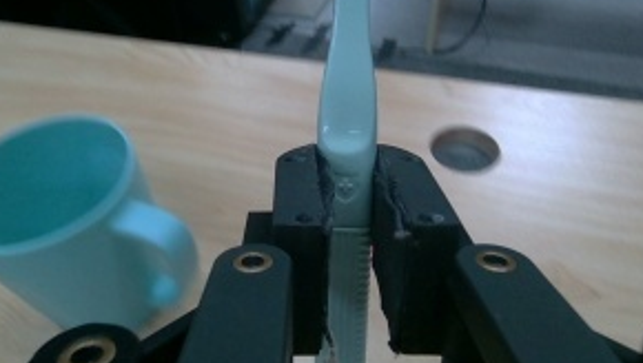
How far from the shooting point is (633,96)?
4.394 ft

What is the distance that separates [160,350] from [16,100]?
1.519 ft

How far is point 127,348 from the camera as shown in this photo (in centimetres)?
5.9

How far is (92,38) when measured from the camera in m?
0.499

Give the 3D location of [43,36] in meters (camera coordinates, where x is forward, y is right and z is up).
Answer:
(0.515, -0.309, 0.161)

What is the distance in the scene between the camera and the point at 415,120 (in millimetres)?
370

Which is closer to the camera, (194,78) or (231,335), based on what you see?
(231,335)

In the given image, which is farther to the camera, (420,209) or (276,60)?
(276,60)

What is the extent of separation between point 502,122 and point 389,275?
0.311m

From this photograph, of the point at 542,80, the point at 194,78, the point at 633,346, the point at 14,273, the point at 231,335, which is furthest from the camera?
the point at 542,80

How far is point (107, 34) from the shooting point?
56.91 inches

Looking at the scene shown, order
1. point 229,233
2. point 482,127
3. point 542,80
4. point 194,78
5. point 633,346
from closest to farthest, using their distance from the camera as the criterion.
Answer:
point 633,346
point 229,233
point 482,127
point 194,78
point 542,80

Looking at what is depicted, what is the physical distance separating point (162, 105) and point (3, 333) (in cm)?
20.8

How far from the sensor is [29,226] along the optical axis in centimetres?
25.2

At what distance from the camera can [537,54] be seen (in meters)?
1.502

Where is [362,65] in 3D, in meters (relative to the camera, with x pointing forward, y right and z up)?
(0.095, 0.008, 0.023)

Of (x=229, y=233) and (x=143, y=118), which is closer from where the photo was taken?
(x=229, y=233)

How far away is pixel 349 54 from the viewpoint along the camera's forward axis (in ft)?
0.313

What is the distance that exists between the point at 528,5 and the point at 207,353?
6.318ft

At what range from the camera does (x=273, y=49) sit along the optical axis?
1.581 meters

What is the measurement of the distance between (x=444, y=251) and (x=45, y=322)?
276mm

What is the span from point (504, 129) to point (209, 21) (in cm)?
129.9

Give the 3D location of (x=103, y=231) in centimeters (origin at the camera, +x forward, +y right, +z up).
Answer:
(19.8, -9.1, -2.1)
